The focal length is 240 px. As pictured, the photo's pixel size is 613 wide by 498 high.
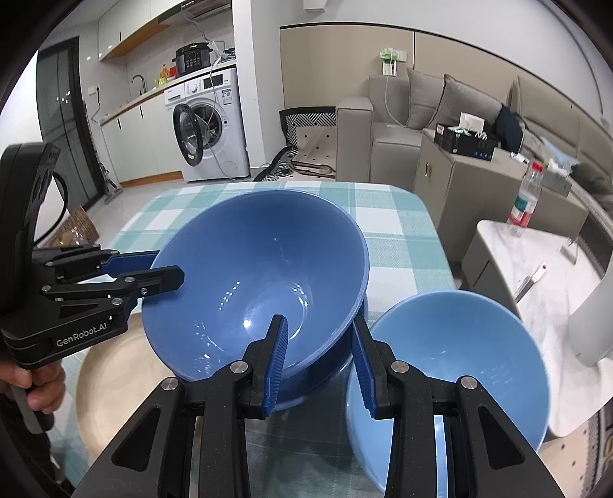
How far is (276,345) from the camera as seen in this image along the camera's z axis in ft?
0.308

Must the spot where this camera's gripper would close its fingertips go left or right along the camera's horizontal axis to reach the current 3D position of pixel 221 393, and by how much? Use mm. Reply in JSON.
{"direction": "left", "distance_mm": 32}

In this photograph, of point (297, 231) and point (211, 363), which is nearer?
point (211, 363)

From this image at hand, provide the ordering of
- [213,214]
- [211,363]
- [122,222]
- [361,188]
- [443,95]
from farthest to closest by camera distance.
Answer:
[122,222] → [443,95] → [361,188] → [213,214] → [211,363]

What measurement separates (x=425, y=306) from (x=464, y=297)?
3.7cm

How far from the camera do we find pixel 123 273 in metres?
0.115

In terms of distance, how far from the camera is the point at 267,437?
0.167 metres

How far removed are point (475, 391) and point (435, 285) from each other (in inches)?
9.75

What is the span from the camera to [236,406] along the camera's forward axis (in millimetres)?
60

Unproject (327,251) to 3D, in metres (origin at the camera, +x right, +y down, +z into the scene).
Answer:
(0.008, -0.011, 0.189)

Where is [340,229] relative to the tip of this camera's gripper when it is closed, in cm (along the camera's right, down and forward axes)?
(1.6, -6.3, 4.4)

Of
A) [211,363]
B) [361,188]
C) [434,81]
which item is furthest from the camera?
[434,81]

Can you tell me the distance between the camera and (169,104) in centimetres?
114.3

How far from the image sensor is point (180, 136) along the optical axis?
1.299 metres

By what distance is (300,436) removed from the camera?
168 millimetres

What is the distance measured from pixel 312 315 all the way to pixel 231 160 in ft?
5.346

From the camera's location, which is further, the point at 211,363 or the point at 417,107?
the point at 417,107

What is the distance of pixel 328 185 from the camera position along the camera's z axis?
1.586 feet

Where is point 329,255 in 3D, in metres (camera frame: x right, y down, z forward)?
(0.010, -0.008, 0.186)

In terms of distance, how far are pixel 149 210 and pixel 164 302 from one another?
47.1 centimetres

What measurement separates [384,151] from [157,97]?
5.845 ft

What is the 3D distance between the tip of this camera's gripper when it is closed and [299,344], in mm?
55

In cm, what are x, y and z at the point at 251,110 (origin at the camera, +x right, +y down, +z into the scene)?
(-42.4, -100.0, 123.6)

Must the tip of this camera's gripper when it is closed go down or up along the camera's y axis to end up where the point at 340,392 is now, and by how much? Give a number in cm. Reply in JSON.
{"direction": "down", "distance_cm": 8.3}

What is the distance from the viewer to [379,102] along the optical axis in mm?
1365

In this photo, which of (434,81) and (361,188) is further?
(434,81)

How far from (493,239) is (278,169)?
148.3 centimetres
